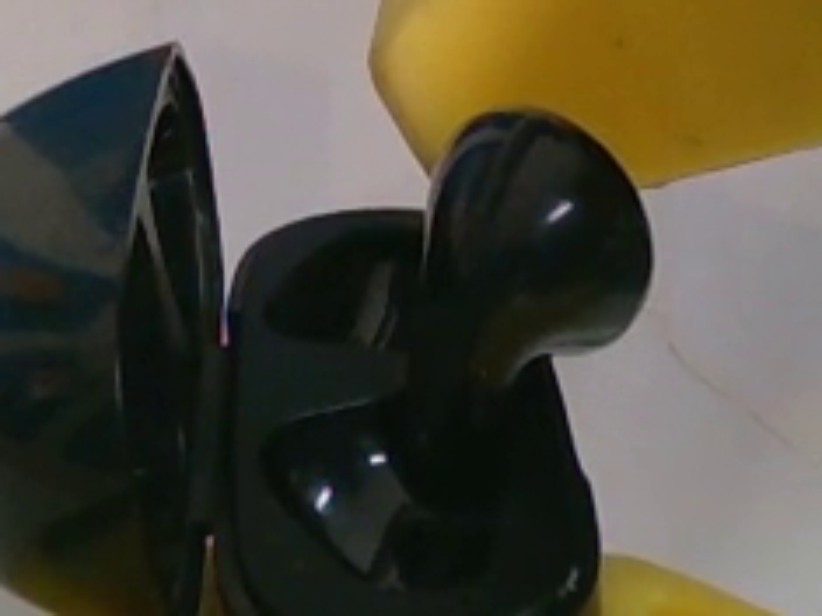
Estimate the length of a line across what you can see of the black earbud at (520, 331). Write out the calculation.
True span ≈ 2.1 cm
Edge pixels: (491, 483), (563, 119)
Span in pixels = √((563 - 491)² + (483 - 119)²) = 371 px
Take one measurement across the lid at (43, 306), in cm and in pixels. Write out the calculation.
True span ≈ 2.8 cm
Edge pixels: (43, 96), (43, 607)
Span in pixels = 607 - 96 = 511 px
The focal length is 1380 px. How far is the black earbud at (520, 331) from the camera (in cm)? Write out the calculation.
Distance from the camera = focal length × true span / span in pixels = 1380 × 2.1 / 371 = 7.8 cm
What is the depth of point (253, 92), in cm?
58.9
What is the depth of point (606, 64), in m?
0.110
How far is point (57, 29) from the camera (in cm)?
63.3
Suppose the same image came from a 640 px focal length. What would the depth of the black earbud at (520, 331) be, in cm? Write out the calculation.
Distance from the camera = focal length × true span / span in pixels = 640 × 2.1 / 371 = 3.6 cm
